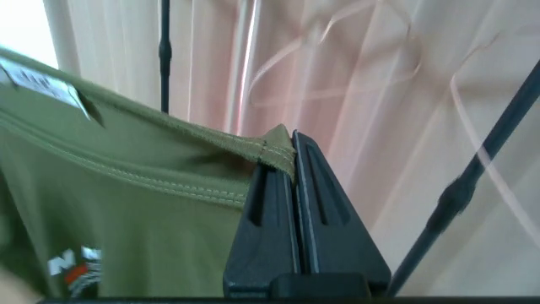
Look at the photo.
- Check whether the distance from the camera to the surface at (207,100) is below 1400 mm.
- Yes
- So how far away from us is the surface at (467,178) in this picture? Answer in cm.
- 35.8 cm
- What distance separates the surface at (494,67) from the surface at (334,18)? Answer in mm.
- 323 mm
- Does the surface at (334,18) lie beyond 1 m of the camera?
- No
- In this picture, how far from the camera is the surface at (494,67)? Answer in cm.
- 50.6 cm
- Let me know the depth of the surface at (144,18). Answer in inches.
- 33.0 in
